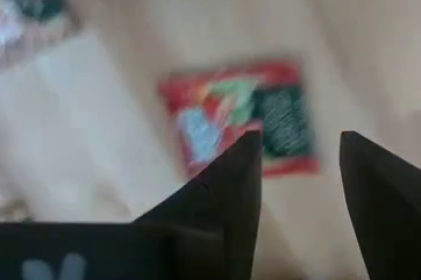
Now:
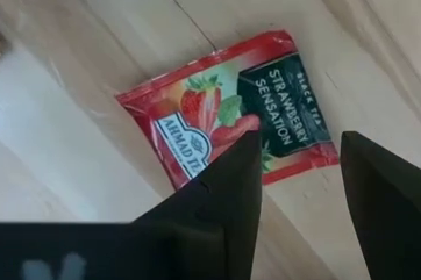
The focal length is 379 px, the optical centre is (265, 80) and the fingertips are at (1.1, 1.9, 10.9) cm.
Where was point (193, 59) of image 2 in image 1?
[220, 70]
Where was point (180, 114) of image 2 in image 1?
[202, 108]
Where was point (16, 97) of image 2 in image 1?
[79, 68]
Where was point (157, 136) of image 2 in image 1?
[181, 122]
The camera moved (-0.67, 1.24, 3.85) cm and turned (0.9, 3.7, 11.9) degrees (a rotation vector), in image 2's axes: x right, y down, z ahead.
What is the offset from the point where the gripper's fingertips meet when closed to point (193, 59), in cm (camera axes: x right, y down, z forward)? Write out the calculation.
Match in image 1: (220, 70)
Lens distortion: small
With the camera's turn undone = (220, 70) rotated by (-0.9, -3.7, -11.9) degrees = (195, 88)
Disparity in y = 88 - 59 = 29 px
Pixels from centre = 88 - 80 = 8 px
Depth = (focal length * move down - pixels from centre * move ahead) / disparity = (379 * 1.24 - 8 * 3.85) / 29 = (469.96 - 30.8) / 29 = 439.16 / 29 = 15.1 cm
Right of the camera = (x - centre x) * depth / focal length = (193 - 265) * 15.1 / 379 = -2.9 cm
Down from the camera = (y - centre y) * depth / focal length = (59 - 80) * 15.1 / 379 = -0.8 cm
Offset = (right, down, depth) - fingertips = (-2.9, -0.8, 15.1) - (1.1, 1.9, 10.9) = (-4.0, -2.7, 4.2) cm
Would closing now pinch that exact spot? no
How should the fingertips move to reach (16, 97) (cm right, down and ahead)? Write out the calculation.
Match in image 1: (79, 68)
Lens distortion: small
With the camera's turn undone = (79, 68) rotated by (-0.9, -3.7, -11.9) degrees = (50, 116)
Disparity in x = 50 - 16 = 34 px
Pixels from centre = 50 - 265 = -215 px
Depth = (focal length * move right - pixels from centre * move ahead) / disparity = (379 * (-0.67) - (-215) * 3.85) / 34 = (-253.93 - (-827.75)) / 34 = 573.82 / 34 = 16.9 cm
Right of the camera = (x - centre x) * depth / focal length = (16 - 265) * 16.9 / 379 = -11.1 cm
Down from the camera = (y - centre y) * depth / focal length = (97 - 80) * 16.9 / 379 = 0.8 cm
Offset = (right, down, depth) - fingertips = (-11.1, 0.8, 16.9) - (1.1, 1.9, 10.9) = (-12.2, -1.1, 6.0) cm
Would closing now pinch that exact spot? no
